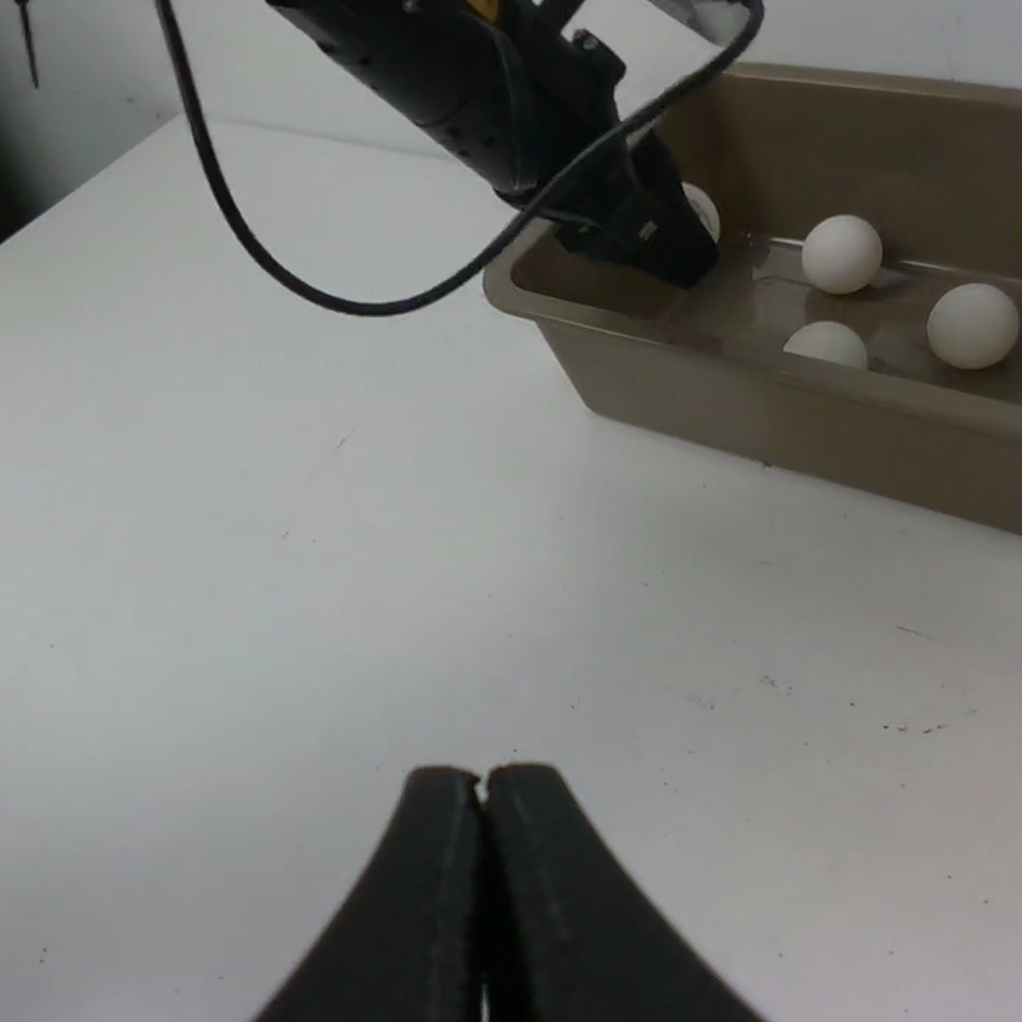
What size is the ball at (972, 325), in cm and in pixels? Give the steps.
Actual span ≈ 4.0 cm
Edges: (943, 296), (1004, 357)
Apparent span = √((1004 − 943)² + (357 − 296)²) = 86 px
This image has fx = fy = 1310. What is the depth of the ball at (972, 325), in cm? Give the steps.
Distance from the camera = focal length × actual span / apparent span = 1310 × 4.0 / 86 = 60.9 cm
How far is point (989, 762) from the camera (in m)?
0.488
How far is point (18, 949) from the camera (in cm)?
53.3
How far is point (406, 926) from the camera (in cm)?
8.7
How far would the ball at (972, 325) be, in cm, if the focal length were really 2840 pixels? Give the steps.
Distance from the camera = focal length × actual span / apparent span = 2840 × 4.0 / 86 = 132.1 cm
